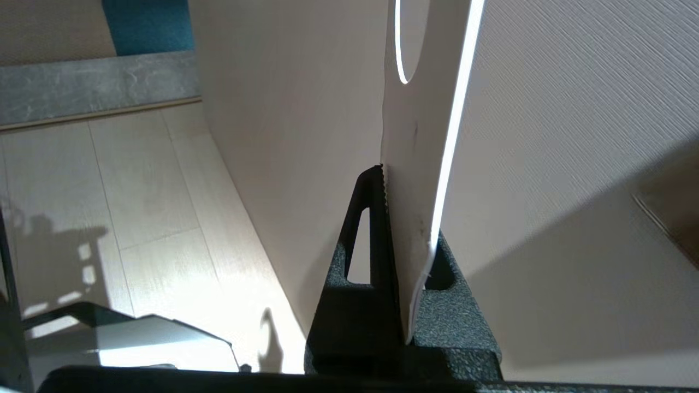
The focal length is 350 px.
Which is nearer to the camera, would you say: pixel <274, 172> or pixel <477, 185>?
It looks like pixel <477, 185> is nearer.
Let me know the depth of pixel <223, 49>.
70.6 cm, roughly.
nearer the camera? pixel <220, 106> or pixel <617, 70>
The closer one is pixel <617, 70>.
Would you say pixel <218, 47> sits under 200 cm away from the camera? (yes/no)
Yes
